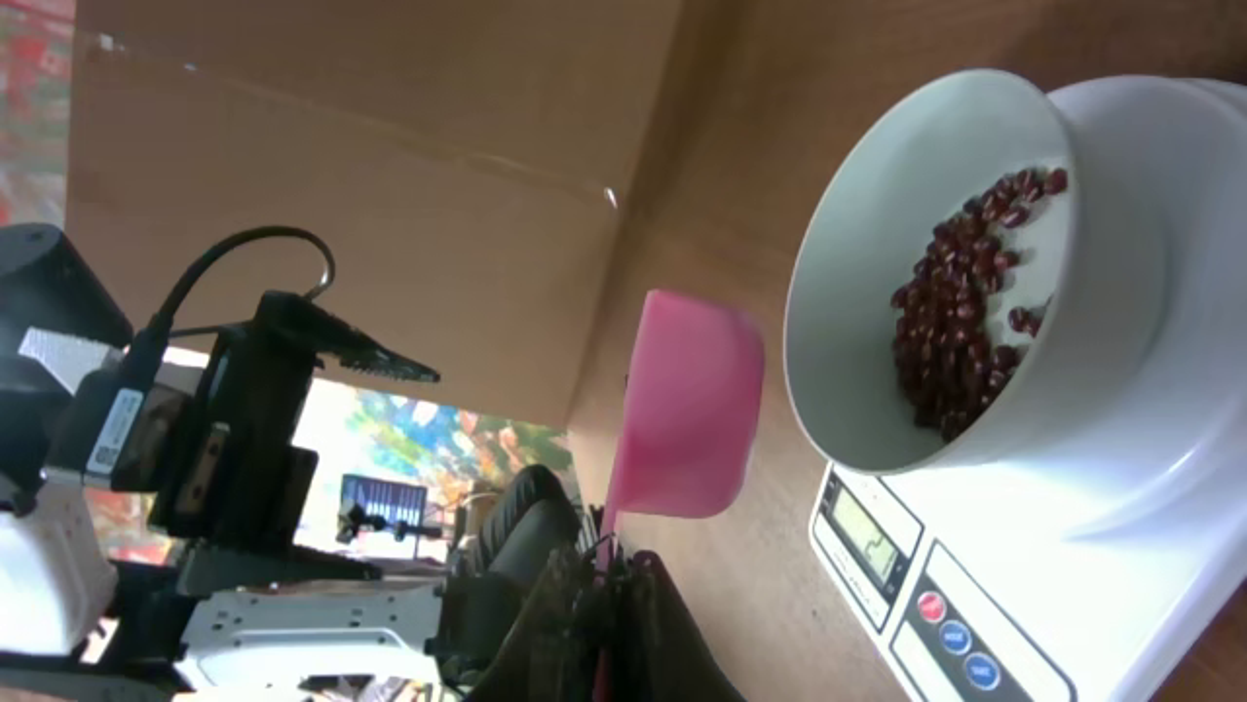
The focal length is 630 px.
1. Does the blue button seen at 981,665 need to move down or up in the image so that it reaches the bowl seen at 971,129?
up
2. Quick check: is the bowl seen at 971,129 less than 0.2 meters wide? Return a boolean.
true
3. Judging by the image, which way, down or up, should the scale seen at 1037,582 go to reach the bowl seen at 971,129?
up
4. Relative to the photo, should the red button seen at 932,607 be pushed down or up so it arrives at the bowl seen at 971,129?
up
